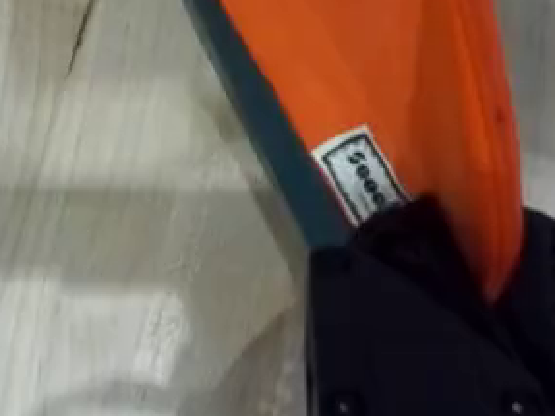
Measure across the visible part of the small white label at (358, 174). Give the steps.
True size ≈ 1.7 cm
Edge pixels: (334, 188), (385, 160)
Size in pixels = √((385 − 334)² + (188 − 160)²) = 58 px
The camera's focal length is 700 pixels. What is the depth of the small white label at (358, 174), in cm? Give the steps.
Distance = focal length × true size / size in pixels = 700 × 1.7 / 58 = 20.5 cm
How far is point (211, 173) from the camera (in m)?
0.25
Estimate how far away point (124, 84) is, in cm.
24.7
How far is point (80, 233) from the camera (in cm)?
23.5
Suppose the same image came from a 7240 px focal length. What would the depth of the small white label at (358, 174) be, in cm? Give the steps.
Distance = focal length × true size / size in pixels = 7240 × 1.7 / 58 = 212.2 cm
